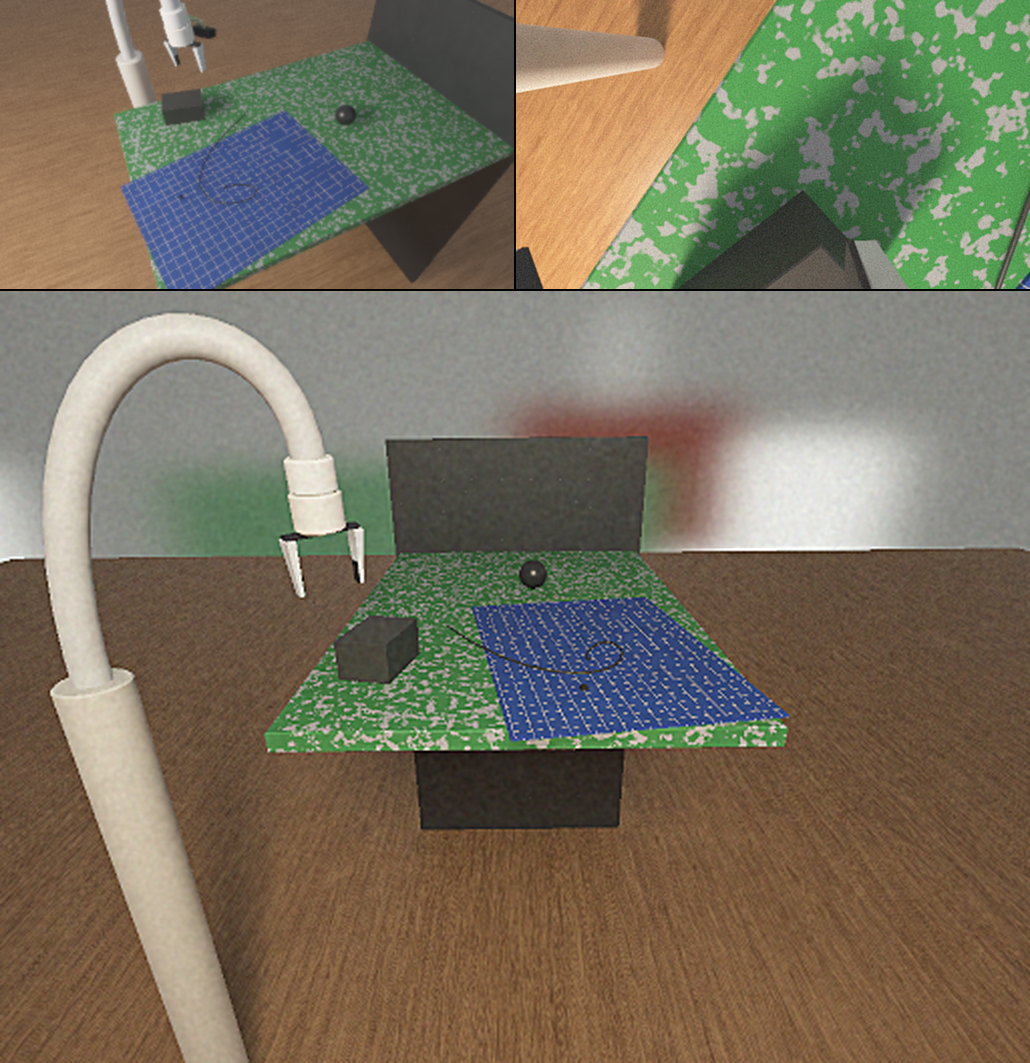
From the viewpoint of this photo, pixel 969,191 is 19.4 cm away.
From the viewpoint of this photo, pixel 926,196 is 19.4 cm away.
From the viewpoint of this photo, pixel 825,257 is 13.6 cm away.
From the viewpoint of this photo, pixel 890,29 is 16.5 cm away.
